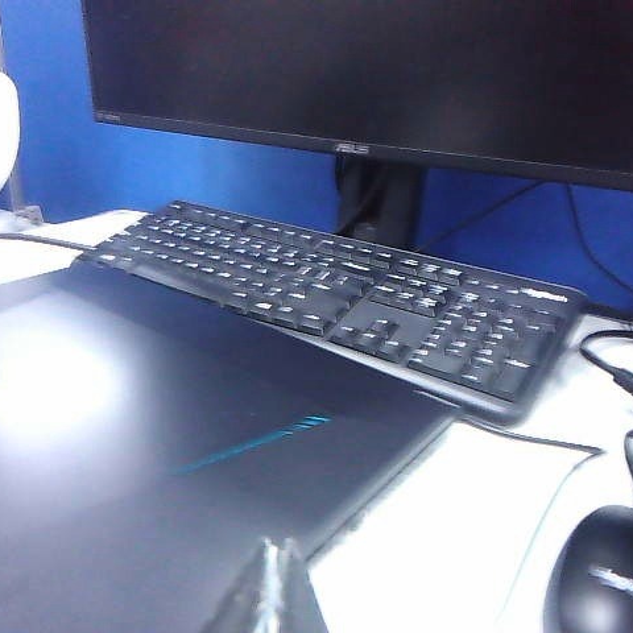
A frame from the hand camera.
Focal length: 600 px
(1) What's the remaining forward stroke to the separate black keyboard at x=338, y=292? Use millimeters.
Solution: approx. 357 mm
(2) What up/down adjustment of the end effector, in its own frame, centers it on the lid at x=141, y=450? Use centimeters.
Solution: down 12.3 cm
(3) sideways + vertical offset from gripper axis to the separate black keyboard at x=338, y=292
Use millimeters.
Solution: right 6 mm; down 154 mm
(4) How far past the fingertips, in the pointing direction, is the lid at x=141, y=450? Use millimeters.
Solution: approx. 146 mm
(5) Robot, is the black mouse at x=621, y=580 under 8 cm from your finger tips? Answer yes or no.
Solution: no
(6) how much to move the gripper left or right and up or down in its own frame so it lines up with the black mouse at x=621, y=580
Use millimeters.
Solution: right 112 mm; down 115 mm
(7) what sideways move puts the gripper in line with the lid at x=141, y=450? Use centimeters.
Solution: left 8.5 cm
